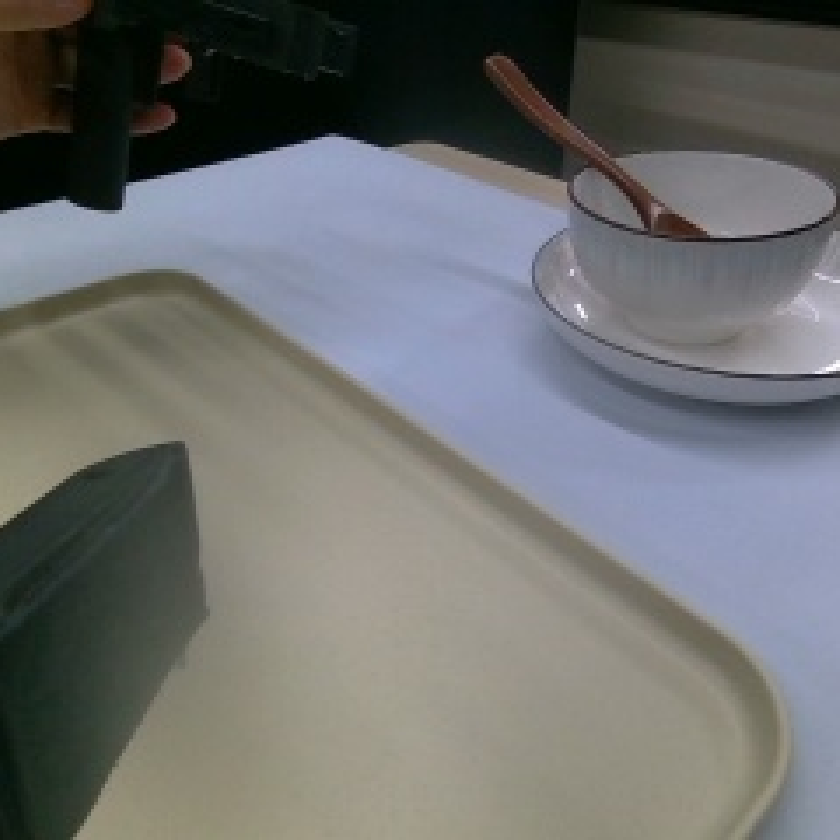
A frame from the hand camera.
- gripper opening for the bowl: 99 millimeters.
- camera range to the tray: 206 millimeters.
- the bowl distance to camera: 300 millimeters.
